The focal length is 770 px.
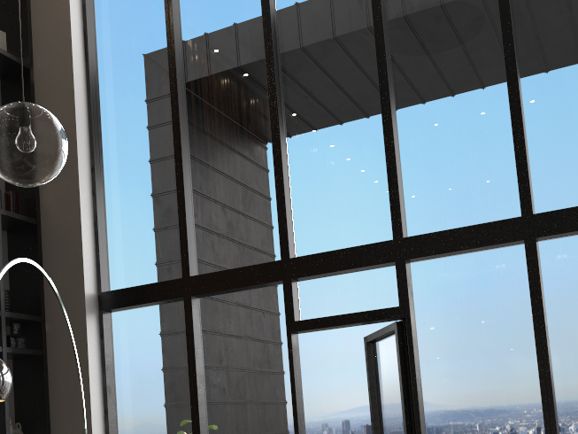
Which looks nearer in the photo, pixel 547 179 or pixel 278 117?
pixel 547 179

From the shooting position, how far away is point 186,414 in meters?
5.90

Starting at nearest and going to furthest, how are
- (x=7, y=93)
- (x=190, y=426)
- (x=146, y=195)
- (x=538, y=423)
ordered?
1. (x=538, y=423)
2. (x=190, y=426)
3. (x=146, y=195)
4. (x=7, y=93)

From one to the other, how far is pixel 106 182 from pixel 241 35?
1.63m

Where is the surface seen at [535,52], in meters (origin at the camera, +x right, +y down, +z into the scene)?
(1.62, -1.05, 5.38)

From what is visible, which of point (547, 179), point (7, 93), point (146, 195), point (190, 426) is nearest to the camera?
point (547, 179)

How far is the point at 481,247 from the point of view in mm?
5132

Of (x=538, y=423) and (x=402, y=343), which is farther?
(x=402, y=343)

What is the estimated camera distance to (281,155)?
19.4 ft

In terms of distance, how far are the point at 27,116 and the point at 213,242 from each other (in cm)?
394

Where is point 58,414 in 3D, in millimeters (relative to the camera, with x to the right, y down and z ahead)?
(-1866, 1578, 6082)

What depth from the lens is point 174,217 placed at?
6.32m

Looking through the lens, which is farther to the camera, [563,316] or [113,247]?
[113,247]

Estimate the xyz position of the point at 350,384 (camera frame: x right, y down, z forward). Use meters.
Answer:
(1.91, 5.11, 23.32)

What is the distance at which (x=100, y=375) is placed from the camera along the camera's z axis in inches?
242

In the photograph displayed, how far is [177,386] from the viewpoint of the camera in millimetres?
5982

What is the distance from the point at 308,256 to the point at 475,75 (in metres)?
1.66

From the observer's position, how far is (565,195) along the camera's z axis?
508 cm

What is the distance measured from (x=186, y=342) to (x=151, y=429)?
786mm

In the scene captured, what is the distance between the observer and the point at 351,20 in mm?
6017

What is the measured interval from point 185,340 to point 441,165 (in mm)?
2345

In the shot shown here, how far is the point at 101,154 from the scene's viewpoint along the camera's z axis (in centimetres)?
677

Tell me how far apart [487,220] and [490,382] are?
1.07 m
